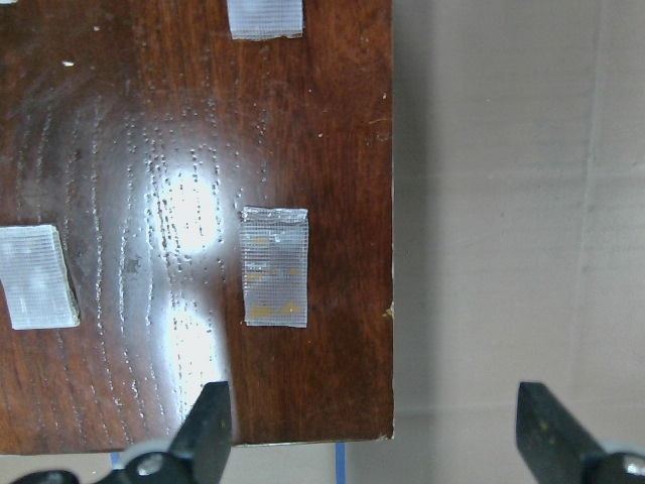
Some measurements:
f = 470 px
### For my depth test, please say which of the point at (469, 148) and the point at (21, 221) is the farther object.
the point at (469, 148)

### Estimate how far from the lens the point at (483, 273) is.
445 millimetres

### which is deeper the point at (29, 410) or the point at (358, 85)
the point at (29, 410)

